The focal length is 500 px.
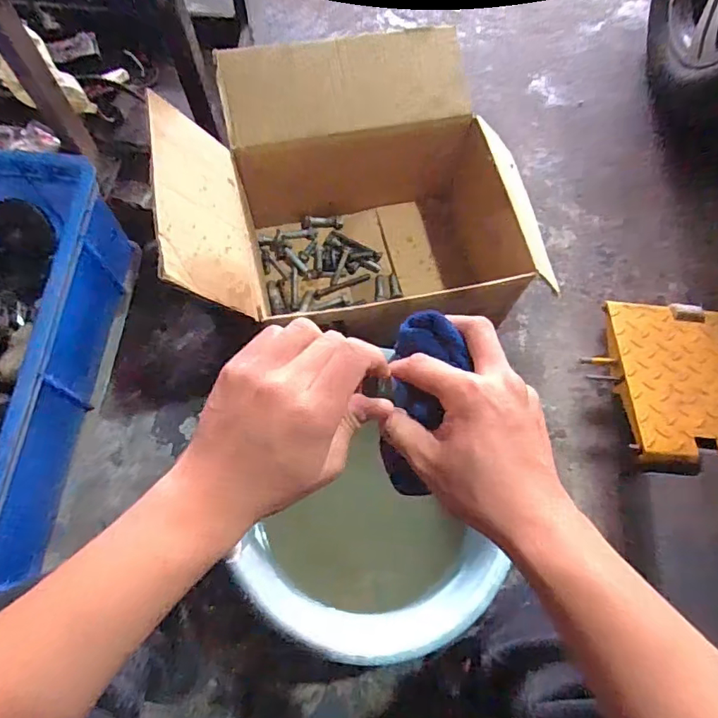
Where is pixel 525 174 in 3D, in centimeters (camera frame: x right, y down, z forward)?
(35.5, -39.3, 108.0)

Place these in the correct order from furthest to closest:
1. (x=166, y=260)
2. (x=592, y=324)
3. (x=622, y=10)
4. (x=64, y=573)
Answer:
1. (x=622, y=10)
2. (x=592, y=324)
3. (x=166, y=260)
4. (x=64, y=573)

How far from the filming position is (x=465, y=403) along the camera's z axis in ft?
0.924

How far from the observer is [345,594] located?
720mm

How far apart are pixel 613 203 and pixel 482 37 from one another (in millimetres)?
551

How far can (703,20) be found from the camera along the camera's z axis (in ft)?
3.308

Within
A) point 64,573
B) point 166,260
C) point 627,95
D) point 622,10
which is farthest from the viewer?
point 622,10

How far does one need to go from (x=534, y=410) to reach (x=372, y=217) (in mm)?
759

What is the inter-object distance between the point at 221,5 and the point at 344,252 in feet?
2.810

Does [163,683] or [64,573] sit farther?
[163,683]

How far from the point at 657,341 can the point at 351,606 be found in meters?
0.676

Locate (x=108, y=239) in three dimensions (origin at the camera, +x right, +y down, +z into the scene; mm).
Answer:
(-317, -151, 643)

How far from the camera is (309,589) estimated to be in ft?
2.354

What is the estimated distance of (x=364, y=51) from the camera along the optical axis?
2.658 ft

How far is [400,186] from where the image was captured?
0.949m

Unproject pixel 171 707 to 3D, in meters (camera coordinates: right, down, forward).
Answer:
(-0.259, 0.480, 0.690)

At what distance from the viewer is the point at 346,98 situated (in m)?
0.848

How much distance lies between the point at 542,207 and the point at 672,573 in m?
0.710

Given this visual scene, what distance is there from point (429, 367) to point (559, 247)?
820mm

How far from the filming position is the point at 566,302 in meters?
0.972

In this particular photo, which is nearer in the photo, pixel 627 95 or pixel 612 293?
pixel 612 293

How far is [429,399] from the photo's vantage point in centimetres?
30.2

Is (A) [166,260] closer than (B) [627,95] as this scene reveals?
Yes
